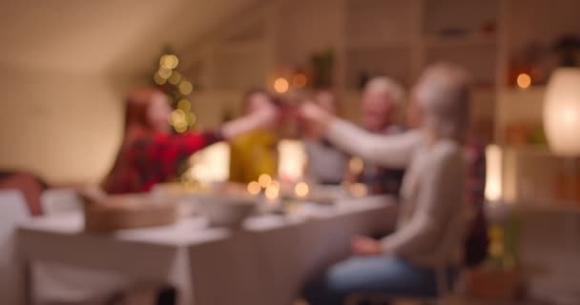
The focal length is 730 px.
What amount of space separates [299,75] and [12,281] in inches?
143

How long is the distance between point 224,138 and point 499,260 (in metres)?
2.03

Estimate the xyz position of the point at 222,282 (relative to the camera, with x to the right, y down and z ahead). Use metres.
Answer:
(-0.19, 0.37, 2.05)

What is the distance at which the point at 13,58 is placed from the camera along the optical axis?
483 cm

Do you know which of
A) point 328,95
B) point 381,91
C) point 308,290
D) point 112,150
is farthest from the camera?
point 112,150

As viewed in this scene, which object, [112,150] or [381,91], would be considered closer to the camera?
[381,91]

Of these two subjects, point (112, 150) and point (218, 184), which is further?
point (112, 150)

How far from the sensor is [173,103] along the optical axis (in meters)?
4.62

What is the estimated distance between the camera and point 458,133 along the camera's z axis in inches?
108

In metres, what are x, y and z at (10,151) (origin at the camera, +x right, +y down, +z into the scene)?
(-1.91, -0.01, 4.98)

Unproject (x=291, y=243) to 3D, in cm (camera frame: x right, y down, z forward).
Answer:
(0, 30, 243)

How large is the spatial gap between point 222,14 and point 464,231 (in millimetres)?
3537

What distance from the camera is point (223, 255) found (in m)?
2.05

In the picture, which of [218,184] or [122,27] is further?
[122,27]

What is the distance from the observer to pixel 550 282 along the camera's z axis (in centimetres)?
479

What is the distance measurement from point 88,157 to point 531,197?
3.28 meters

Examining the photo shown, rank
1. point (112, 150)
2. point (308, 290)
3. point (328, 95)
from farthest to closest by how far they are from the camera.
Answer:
1. point (112, 150)
2. point (328, 95)
3. point (308, 290)

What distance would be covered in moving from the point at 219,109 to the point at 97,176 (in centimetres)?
115

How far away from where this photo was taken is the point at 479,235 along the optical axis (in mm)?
3764

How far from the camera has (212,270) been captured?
2.00m

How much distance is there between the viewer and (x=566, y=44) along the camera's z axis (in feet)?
15.3

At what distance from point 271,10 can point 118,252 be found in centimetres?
406

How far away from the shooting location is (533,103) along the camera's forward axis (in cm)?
484
